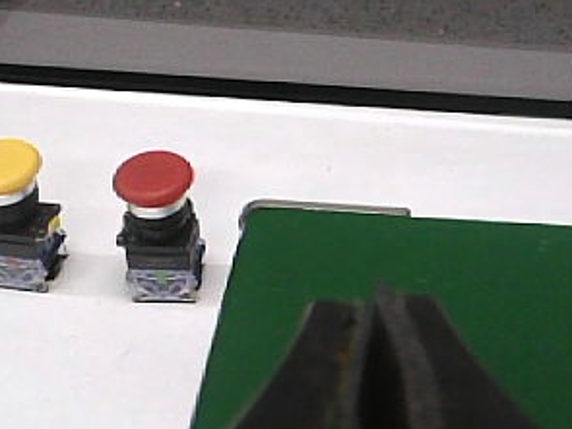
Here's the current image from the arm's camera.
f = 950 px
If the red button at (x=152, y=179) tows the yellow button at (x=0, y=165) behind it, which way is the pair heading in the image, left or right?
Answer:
right
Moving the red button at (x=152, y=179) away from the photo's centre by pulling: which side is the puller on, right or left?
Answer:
left
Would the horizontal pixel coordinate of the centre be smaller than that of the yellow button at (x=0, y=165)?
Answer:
no
